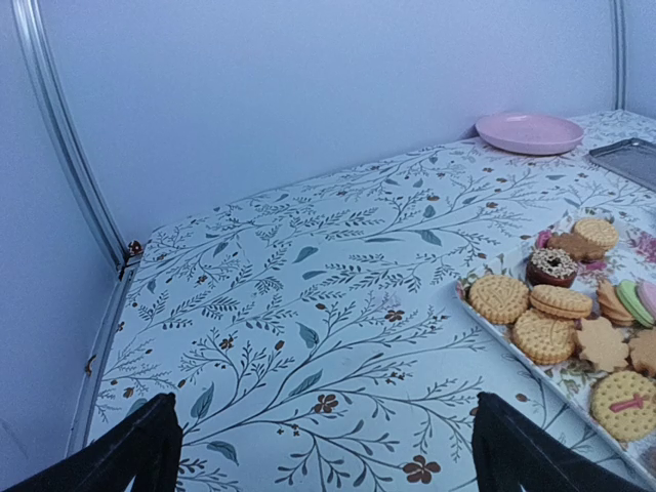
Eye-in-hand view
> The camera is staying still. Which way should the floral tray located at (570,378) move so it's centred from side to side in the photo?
left
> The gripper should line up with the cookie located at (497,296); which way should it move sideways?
right
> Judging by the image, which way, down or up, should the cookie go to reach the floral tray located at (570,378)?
down
